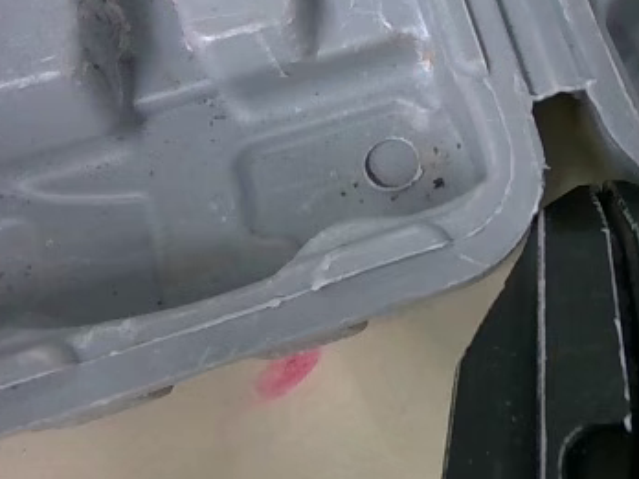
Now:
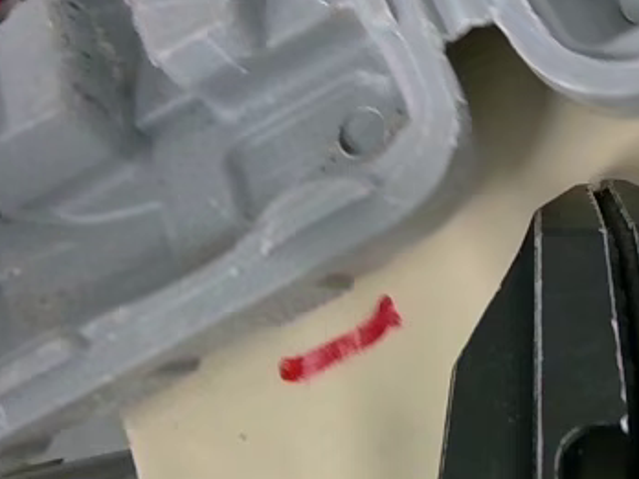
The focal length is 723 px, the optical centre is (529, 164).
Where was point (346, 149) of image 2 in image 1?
moved
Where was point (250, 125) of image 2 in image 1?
moved
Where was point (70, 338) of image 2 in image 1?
moved
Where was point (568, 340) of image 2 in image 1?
on the gripper
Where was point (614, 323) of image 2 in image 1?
on the gripper
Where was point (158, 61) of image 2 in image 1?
moved
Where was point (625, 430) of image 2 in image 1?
on the gripper
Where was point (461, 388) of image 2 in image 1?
on the gripper
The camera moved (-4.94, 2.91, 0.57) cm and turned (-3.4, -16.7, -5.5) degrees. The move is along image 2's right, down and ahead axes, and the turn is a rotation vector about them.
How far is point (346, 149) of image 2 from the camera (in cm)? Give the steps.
Same point in image 1: it moved, so can't triangulate
Depth by eye ≈ 10.4 cm
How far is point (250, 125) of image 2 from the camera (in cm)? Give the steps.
Same point in image 1: it moved, so can't triangulate
Depth by eye ≈ 10.9 cm
